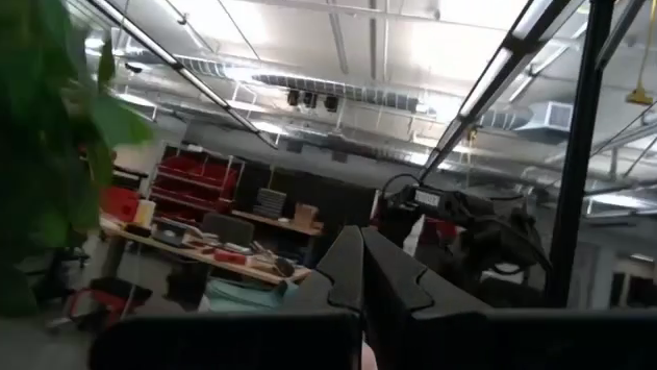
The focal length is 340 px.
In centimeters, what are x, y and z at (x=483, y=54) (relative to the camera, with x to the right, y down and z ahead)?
(147.5, -123.7, 318.6)

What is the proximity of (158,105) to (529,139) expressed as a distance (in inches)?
208.14

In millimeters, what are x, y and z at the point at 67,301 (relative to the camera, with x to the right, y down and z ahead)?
(-2152, 960, 2752)

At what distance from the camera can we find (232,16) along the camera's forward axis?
3.562 metres

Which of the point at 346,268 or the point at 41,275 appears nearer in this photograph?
the point at 346,268

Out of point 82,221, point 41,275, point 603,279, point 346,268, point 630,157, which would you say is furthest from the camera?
point 603,279

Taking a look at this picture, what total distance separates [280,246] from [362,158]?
70.09 inches

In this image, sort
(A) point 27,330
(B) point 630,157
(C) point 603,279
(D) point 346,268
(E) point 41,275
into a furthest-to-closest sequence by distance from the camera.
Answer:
1. (C) point 603,279
2. (B) point 630,157
3. (E) point 41,275
4. (A) point 27,330
5. (D) point 346,268

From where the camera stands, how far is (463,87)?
12.215 feet

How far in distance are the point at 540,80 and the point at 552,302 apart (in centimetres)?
338.0

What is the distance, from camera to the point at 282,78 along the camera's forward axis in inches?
164.18

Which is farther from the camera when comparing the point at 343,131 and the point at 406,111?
the point at 343,131

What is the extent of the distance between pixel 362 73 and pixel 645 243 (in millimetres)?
4633

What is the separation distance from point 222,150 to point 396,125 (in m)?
2.646

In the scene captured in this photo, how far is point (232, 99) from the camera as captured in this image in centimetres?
500.3

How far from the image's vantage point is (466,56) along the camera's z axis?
327.4cm

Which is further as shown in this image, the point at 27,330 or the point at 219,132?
the point at 219,132

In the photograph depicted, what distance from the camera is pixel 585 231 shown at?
189.59 inches

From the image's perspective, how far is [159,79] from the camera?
16.673 feet

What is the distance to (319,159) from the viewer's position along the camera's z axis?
5129 mm

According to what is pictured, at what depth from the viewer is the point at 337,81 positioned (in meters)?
4.005

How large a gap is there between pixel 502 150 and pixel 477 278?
4704 millimetres

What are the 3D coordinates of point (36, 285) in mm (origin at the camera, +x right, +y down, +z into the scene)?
(-2199, 754, 2525)
